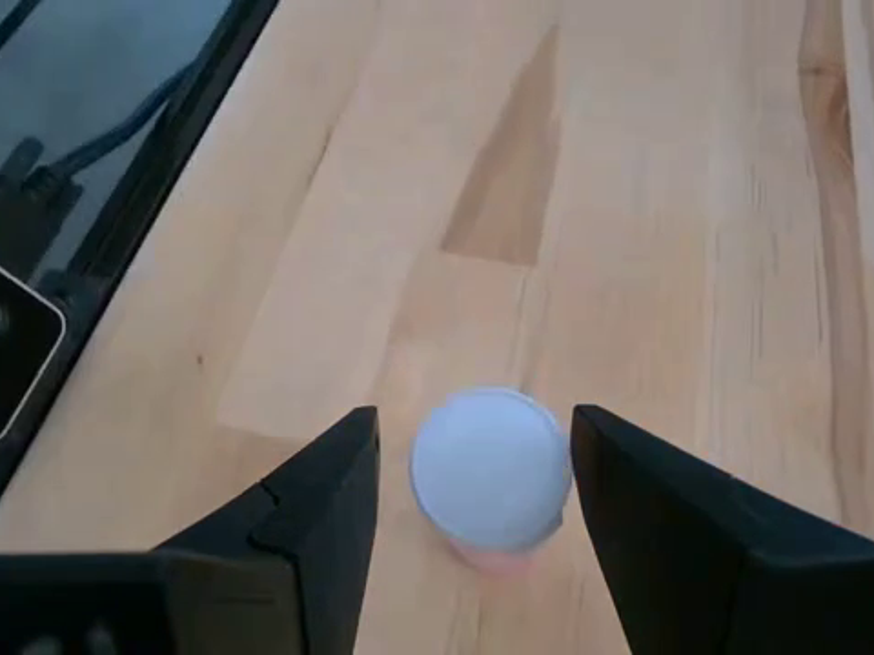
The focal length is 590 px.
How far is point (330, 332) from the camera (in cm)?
17.8
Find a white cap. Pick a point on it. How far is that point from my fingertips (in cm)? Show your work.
Where the fingertips would meet: pixel (486, 427), depth ≈ 10.9 cm
White cap: pixel (492, 457), depth ≈ 9.7 cm
Ahead = object depth - fingertip depth = 9.7 - 10.9 = -1.2 cm
Right of the fingertips ≈ 0.0 cm
Down from the fingertips ≈ 0.3 cm
Total distance = sqrt(ahead^2 + right^2 + down^2) = sqrt((-1.2)^2 + 0.0^2 + 0.3^2) = 1.2 cm
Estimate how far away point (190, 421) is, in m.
0.170
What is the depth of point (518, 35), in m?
0.235
